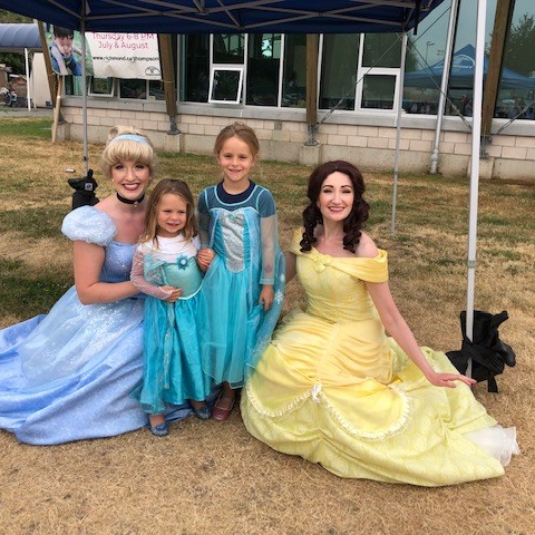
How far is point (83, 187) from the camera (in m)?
3.543
